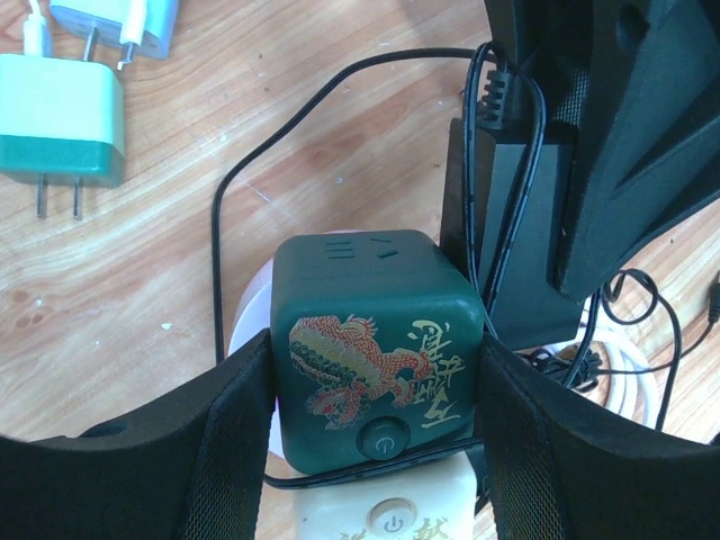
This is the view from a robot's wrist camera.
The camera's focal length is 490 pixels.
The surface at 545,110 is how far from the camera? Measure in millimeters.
130 millimeters.

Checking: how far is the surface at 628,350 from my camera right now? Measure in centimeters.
27 centimeters.

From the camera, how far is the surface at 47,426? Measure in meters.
0.21 meters.

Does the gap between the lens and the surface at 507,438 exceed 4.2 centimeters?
Yes.

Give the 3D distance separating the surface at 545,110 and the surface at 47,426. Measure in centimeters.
23 centimeters.

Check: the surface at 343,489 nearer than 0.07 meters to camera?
No.

